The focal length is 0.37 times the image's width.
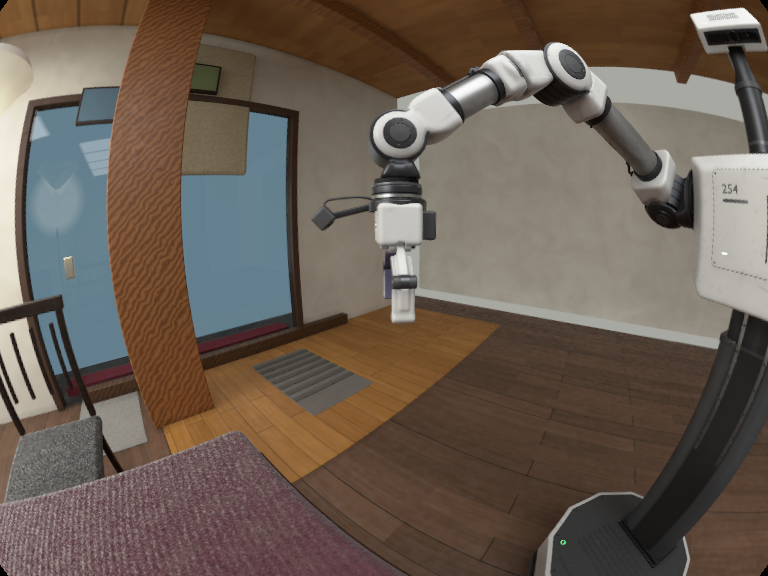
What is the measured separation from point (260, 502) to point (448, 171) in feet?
15.37

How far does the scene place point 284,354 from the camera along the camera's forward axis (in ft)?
7.90

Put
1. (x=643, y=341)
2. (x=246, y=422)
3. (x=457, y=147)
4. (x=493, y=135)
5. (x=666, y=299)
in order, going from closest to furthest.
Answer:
(x=246, y=422) < (x=643, y=341) < (x=666, y=299) < (x=493, y=135) < (x=457, y=147)

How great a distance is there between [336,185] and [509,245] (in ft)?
8.42

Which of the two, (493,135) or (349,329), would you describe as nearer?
(349,329)

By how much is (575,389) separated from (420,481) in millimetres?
1383

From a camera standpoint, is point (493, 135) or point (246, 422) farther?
point (493, 135)

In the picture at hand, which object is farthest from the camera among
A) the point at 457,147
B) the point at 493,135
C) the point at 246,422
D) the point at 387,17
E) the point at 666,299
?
the point at 457,147

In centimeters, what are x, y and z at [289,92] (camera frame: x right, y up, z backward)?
(-94.1, 194.6, -227.0)

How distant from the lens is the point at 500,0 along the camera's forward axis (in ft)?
4.14

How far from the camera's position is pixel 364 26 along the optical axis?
1.65 metres

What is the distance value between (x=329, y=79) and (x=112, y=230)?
272.3cm

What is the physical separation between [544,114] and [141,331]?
4.88 metres

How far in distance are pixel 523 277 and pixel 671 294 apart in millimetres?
2254

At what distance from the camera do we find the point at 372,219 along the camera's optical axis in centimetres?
347.0

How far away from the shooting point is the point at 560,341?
253.6cm

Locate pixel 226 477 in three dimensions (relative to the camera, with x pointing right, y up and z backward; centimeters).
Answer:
(-23.8, -28.7, -31.9)

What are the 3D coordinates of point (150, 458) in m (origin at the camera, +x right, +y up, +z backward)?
(-1.268, -0.926, -0.979)

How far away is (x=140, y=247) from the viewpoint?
1112mm

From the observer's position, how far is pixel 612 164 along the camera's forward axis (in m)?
2.63

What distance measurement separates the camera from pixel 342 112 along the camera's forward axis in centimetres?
282.0

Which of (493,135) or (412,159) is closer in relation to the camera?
(412,159)

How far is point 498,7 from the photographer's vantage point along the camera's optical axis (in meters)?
1.36
